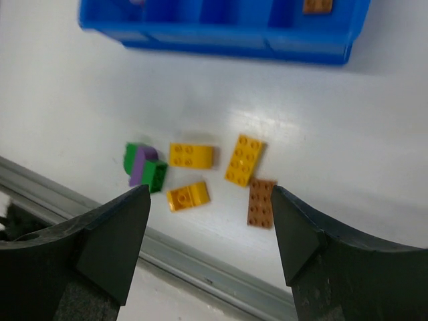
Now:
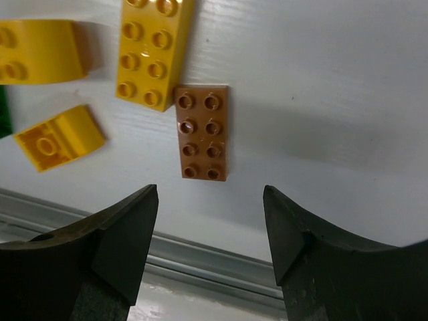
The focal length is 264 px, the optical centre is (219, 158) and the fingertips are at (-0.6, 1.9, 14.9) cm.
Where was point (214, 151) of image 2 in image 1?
[265, 211]
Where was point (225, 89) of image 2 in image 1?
[274, 181]
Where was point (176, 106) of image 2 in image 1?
[250, 186]
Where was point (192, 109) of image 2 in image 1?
[258, 189]
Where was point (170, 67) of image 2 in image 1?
[251, 168]
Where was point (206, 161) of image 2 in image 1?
[261, 216]
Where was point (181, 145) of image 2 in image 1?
[249, 206]
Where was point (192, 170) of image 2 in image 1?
[253, 220]
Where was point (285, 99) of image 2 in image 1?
[303, 189]
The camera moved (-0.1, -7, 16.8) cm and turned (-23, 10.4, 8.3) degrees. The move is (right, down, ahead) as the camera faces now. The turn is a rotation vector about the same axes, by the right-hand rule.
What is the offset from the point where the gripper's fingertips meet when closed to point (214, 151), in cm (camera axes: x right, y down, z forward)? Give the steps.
In image 1: (265, 211)
Lens distortion: small
Without the rotation = (265, 211) rotated by (23, -10.4, -8.3) degrees = (216, 100)
Shift in y = 100 − 151 = -51 px
Pixels from centre = 100 − 158 = -58 px
Depth = (focal length × move down − pixels from centre × move ahead) ÷ shift = (264 × (-7) − (-58) × 16.8) ÷ (-51) = (-1848 − (-974.4)) ÷ (-51) = -873.6 ÷ (-51) = 17.1 cm
Right of the camera = (x − centre x) × depth ÷ focal length = (214 − 219) × 17.1 ÷ 264 = -0.3 cm
Down from the camera = (y − centre y) × depth ÷ focal length = (151 − 158) × 17.1 ÷ 264 = -0.5 cm
From the fingertips = (right, down, depth) − fingertips = (-0.3, -0.5, 17.1) − (-0.6, 1.9, 14.9) = (0.3, -2.4, 2.2) cm
Between the fingers? no
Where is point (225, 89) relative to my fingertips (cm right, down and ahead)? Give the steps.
In image 1: (274, 181)
Lens distortion: small
Without the rotation = (274, 181) rotated by (23, -10.4, -8.3) degrees = (221, 68)
Shift in y = 68 − 89 = -21 px
Pixels from centre = 68 − 158 = -90 px
Depth = (focal length × move down − pixels from centre × move ahead) ÷ shift = (264 × (-7) − (-90) × 16.8) ÷ (-21) = (-1848 − (-1512)) ÷ (-21) = -336 ÷ (-21) = 16.0 cm
Right of the camera = (x − centre x) × depth ÷ focal length = (225 − 219) × 16.0 ÷ 264 = 0.4 cm
Down from the camera = (y − centre y) × depth ÷ focal length = (89 − 158) × 16.0 ÷ 264 = -4.2 cm
From the fingertips = (right, down, depth) − fingertips = (0.4, -4.2, 16.0) − (-0.6, 1.9, 14.9) = (1.0, -6.1, 1.1) cm
Between the fingers? no
